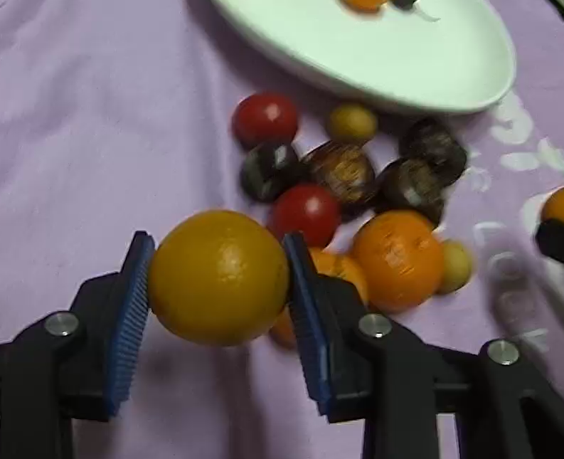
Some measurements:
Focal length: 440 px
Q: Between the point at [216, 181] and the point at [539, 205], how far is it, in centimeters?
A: About 21.8 cm apart.
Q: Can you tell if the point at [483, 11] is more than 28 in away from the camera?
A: no
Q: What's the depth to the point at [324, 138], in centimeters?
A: It's 23.7 cm away.
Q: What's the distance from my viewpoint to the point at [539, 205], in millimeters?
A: It's about 265 mm away.
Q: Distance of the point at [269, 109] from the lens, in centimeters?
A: I'd say 20.4 cm.
